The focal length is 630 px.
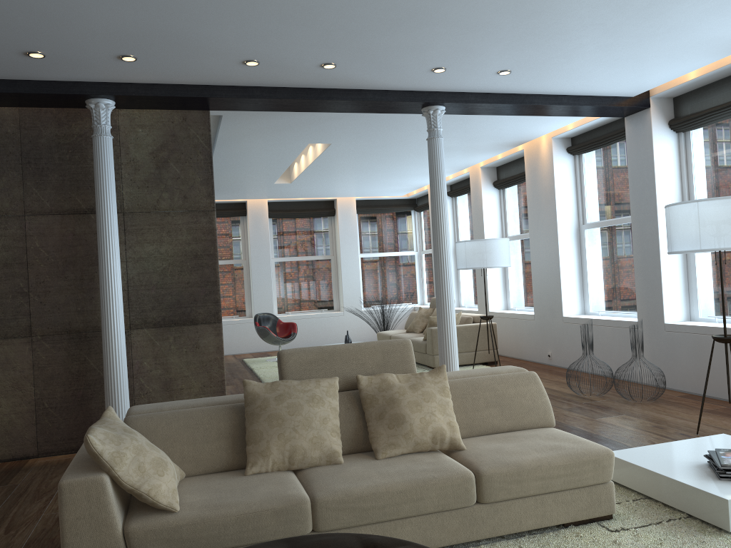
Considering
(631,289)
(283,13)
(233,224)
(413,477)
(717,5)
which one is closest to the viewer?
(413,477)

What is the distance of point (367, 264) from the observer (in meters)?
13.5

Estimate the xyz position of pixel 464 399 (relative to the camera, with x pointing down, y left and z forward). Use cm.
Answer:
(71, -56, 361)

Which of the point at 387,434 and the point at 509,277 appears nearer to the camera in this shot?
the point at 387,434

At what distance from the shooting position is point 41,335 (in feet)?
17.2

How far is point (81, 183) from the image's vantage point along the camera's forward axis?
17.6ft

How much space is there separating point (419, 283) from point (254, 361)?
174 inches

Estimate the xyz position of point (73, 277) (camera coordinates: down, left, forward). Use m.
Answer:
(0.03, 2.46, 5.32)

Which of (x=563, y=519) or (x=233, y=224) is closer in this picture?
(x=563, y=519)

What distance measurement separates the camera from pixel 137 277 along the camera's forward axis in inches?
215

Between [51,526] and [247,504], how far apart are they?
5.39 feet

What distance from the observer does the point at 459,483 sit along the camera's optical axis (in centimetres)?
294

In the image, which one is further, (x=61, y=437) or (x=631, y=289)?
(x=631, y=289)

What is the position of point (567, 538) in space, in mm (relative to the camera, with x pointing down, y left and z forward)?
(1254, -956, 3002)

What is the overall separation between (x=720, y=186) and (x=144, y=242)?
17.9ft

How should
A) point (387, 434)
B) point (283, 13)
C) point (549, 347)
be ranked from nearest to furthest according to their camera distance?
point (387, 434) → point (283, 13) → point (549, 347)

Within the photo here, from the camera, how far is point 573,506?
3118 millimetres

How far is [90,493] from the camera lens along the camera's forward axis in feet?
8.23

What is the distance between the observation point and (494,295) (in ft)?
33.4

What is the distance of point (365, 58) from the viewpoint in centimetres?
484

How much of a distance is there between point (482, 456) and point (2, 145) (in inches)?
179

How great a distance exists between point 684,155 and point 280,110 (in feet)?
13.6

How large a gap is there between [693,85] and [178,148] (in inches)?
194
